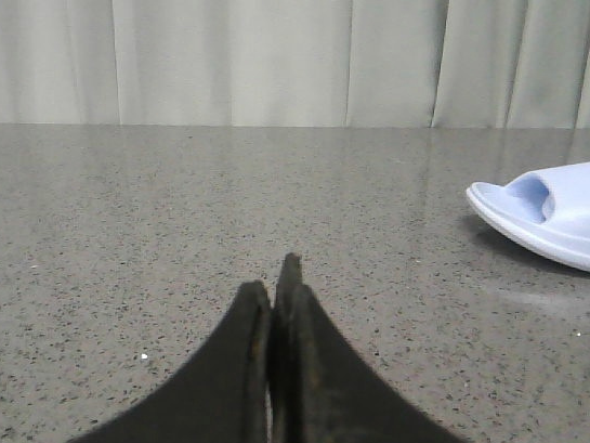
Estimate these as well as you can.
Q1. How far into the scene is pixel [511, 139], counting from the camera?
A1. 69.2 cm

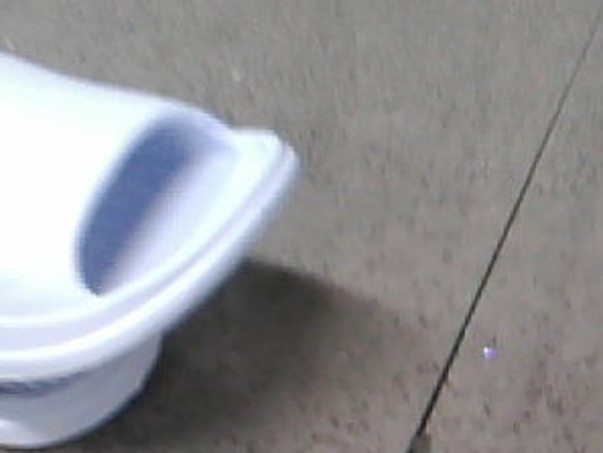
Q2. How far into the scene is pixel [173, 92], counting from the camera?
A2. 49.9 cm

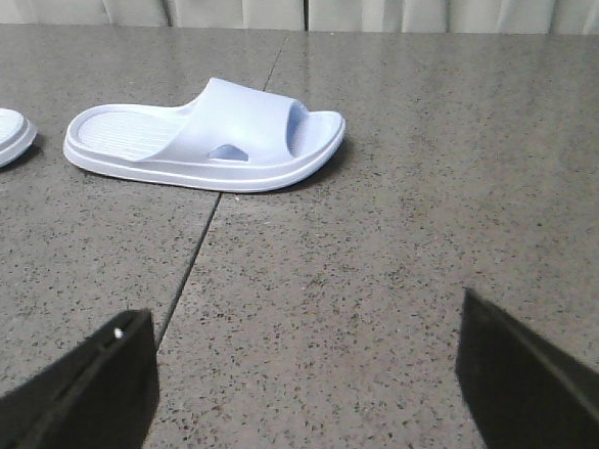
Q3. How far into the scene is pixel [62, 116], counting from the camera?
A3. 50.9 cm

